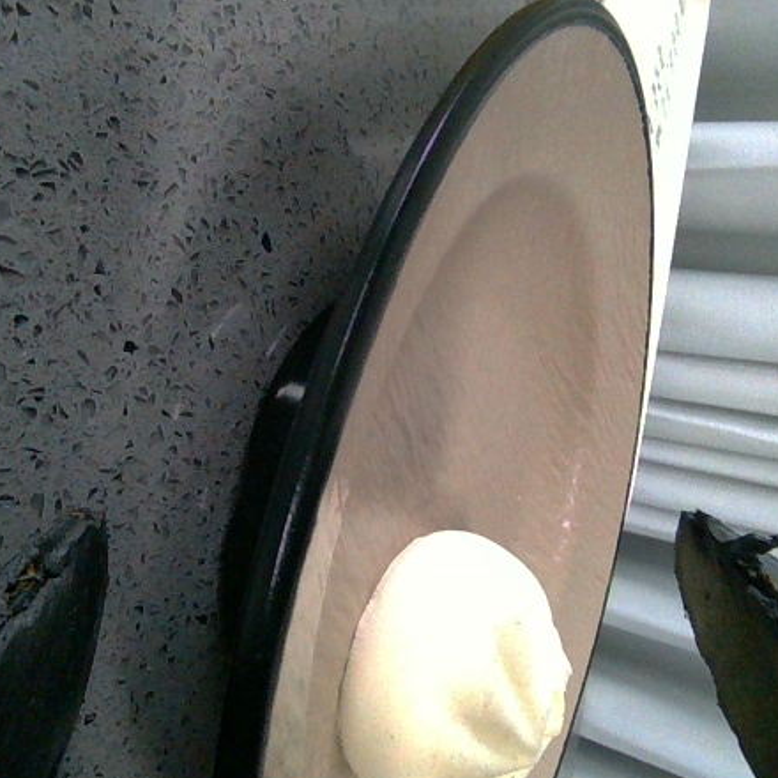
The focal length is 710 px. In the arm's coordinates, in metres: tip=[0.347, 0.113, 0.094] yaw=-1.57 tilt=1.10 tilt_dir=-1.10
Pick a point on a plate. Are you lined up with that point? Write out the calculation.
Plate: at (471, 402)
Spot straight below the gripper: (148, 487)
Offset right in the picture ≈ 0.100 m
Offset up in the picture ≈ 0.005 m
Picture right, in the arm's axes = (cos(yaw), sin(yaw)) = (cos(-1.57), sin(-1.57)) = (0.001, -1.000)
Picture up, in the arm's axes = (-sin(yaw), cos(yaw)) = (1.000, 0.001)
Move = offset right × picture right + offset up × picture up = 0.100 × (0.001, -1.000) + 0.005 × (1.000, 0.001) = (0.005, -0.100) m
Goal = tip + move = (0.347, 0.113) + (0.005, -0.100) = (0.352, 0.013) m
Distance to move = √(0.005² + (-0.100)²) = 0.100 m
Lined up (within 0.02 m)? 0.100 ≥ 0.02, so no
